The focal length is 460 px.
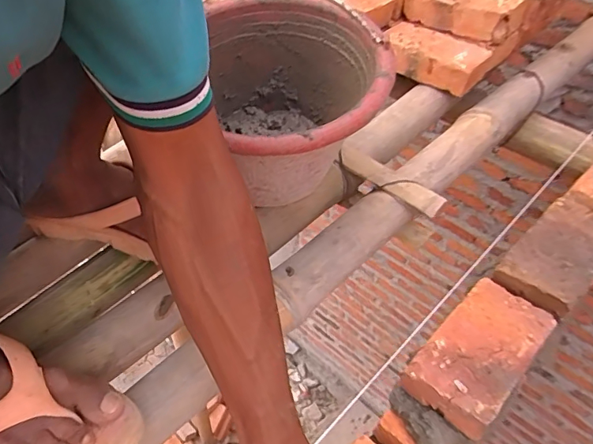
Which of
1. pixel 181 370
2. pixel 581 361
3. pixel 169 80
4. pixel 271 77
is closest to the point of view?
pixel 169 80

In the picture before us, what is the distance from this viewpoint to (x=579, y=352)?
1.54 metres

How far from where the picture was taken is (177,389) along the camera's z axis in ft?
1.34

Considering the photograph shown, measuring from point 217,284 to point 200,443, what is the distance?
7.143 feet

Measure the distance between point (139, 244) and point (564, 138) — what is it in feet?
2.21

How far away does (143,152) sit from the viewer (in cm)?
29.3

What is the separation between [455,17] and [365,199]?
35.8cm

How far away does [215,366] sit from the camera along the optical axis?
33.4 cm

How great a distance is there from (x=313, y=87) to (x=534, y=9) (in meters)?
0.40

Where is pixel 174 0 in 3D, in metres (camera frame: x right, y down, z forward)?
(-0.070, -0.125, 0.258)

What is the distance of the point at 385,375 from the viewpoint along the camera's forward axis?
228.0 cm

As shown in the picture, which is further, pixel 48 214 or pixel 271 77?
pixel 271 77

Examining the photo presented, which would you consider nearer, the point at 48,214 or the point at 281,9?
the point at 48,214

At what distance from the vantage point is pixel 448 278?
1695mm

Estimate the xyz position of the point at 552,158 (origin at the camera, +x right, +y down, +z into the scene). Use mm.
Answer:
(391, -96, 814)

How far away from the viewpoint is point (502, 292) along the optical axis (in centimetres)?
53.0

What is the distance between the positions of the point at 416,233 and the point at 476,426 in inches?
10.58

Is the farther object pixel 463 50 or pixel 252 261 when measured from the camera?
pixel 463 50

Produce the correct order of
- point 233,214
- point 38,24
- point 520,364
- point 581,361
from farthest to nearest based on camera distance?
point 581,361
point 520,364
point 233,214
point 38,24

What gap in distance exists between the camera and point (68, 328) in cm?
45.1

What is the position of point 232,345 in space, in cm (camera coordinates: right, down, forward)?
(-4.7, 8.7, 31.8)

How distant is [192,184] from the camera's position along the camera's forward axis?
0.30m

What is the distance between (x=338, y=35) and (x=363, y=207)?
0.20 meters
